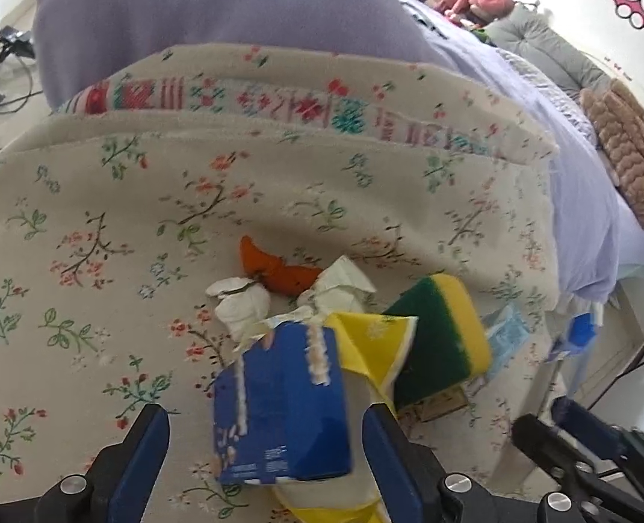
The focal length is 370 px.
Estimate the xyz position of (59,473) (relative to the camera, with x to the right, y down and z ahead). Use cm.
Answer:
(-13.3, 10.5, 13.0)

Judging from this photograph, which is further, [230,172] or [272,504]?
[230,172]

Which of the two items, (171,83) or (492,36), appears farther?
(492,36)

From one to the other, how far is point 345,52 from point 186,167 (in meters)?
0.115

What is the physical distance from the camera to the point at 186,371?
0.195 m

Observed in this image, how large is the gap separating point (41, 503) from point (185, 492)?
13.0 cm

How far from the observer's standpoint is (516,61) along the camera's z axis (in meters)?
1.372

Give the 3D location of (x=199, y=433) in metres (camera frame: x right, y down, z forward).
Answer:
(-0.066, 0.093, 0.178)

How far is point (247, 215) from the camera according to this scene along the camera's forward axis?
224 mm

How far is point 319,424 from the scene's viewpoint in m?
0.116

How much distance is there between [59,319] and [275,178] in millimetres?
155

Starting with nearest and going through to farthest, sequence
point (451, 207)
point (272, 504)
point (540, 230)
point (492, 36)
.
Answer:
1. point (272, 504)
2. point (451, 207)
3. point (540, 230)
4. point (492, 36)

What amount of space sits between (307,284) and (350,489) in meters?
0.138

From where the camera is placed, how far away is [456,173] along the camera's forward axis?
0.252 metres

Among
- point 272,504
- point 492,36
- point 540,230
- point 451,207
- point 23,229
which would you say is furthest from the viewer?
point 492,36

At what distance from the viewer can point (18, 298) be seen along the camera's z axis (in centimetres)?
17.0

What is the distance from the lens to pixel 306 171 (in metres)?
0.216

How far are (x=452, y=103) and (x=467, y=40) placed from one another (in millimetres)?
580

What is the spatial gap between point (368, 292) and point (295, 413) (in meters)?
0.113

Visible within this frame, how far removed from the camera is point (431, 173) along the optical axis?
0.241 meters

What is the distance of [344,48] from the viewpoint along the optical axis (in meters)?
0.192

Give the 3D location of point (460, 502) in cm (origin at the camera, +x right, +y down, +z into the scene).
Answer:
(3.2, 5.0, 6.4)

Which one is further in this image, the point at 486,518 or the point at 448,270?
the point at 448,270
